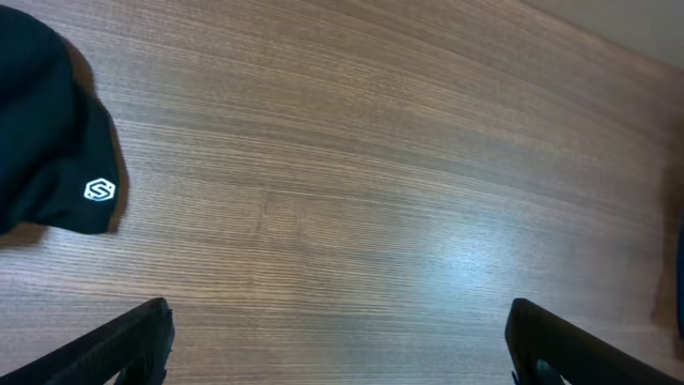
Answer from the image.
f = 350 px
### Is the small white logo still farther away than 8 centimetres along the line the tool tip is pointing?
Yes

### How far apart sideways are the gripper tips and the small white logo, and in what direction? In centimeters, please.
Left 17.7 centimetres

